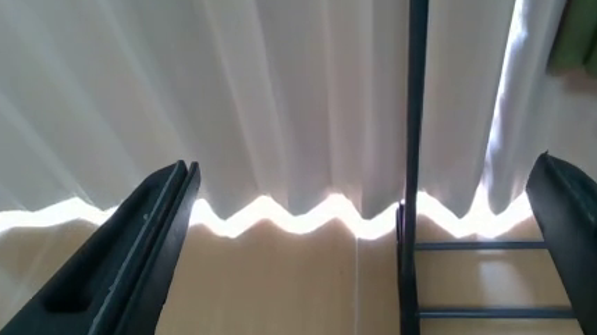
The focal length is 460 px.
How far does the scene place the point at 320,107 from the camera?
91.2cm

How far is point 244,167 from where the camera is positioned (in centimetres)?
106.1

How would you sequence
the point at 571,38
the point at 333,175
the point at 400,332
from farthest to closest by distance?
1. the point at 333,175
2. the point at 400,332
3. the point at 571,38

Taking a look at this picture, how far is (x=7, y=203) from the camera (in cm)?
123.1

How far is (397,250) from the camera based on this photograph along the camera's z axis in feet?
3.237

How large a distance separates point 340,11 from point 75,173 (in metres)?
0.723

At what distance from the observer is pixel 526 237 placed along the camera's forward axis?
96.4 centimetres

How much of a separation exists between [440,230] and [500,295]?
194 millimetres

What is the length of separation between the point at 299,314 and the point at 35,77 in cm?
69.0

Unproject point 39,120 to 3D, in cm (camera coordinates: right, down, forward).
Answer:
(-52.8, -9.6, 97.2)

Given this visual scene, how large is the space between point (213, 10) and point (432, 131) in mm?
464

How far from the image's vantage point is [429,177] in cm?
99.7

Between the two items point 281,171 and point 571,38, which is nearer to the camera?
point 571,38

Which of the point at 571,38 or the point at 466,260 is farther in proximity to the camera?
the point at 466,260

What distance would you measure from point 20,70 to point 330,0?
585 mm

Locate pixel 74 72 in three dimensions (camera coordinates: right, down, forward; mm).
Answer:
(-407, -172, 867)

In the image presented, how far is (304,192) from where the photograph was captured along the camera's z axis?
1.065 m

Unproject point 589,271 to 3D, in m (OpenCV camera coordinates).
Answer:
(0.080, 0.028, 0.118)

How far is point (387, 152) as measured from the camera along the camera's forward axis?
0.940 meters

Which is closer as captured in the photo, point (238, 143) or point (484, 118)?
point (484, 118)

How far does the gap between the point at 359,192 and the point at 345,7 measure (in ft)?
1.409

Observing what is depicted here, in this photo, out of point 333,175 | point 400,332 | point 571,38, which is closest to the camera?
point 571,38

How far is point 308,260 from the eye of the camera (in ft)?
3.395
